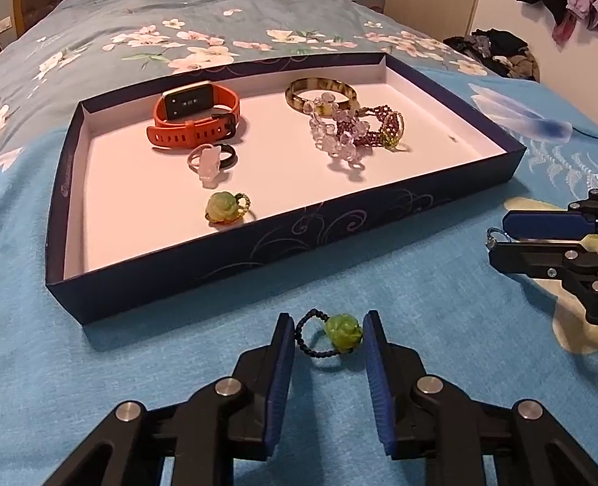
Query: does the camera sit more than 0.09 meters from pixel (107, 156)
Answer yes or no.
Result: yes
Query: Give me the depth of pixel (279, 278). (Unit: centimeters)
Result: 15.4 centimeters
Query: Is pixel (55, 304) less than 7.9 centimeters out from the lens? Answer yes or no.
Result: no
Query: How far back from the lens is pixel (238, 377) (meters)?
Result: 0.088 meters
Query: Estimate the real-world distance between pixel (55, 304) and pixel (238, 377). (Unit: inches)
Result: 4.5 inches
